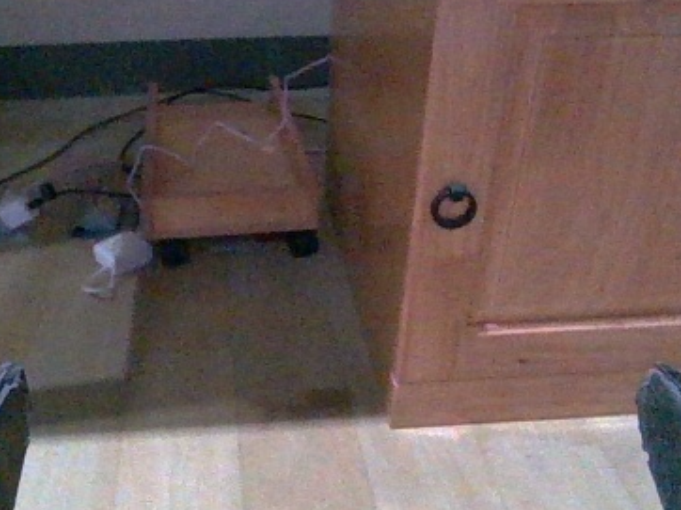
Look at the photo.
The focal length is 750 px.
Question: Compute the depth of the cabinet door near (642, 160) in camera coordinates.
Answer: The camera is 28.3 in from the cabinet door near (642, 160).

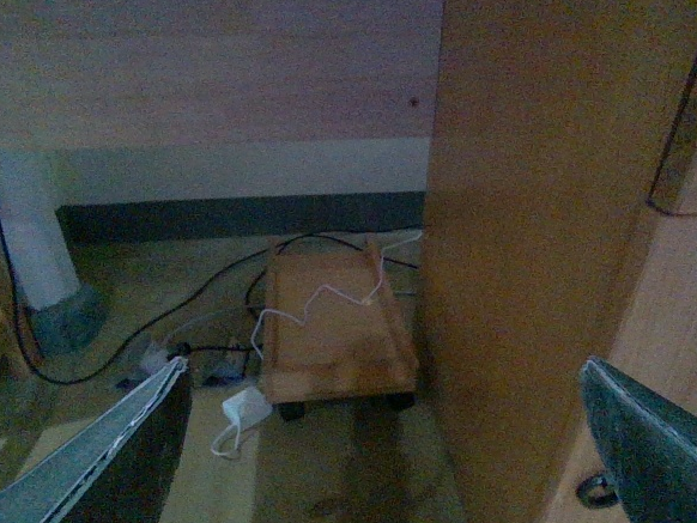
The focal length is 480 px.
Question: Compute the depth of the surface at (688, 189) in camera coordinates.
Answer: The camera is 9.6 in from the surface at (688, 189).

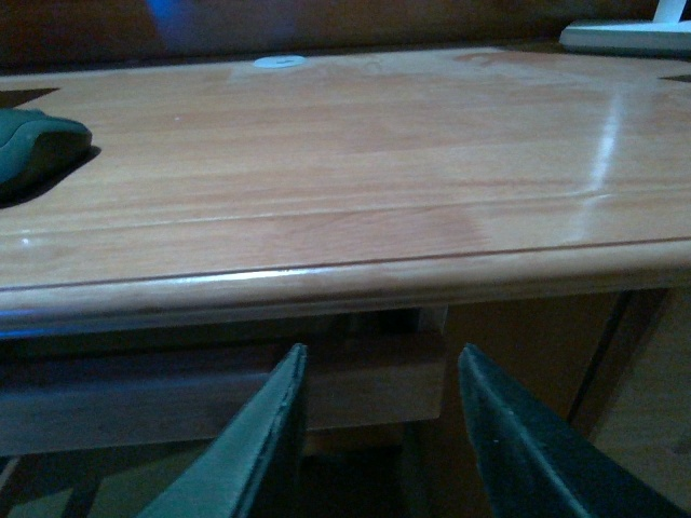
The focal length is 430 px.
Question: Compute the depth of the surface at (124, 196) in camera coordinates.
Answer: The camera is 9.1 in from the surface at (124, 196).

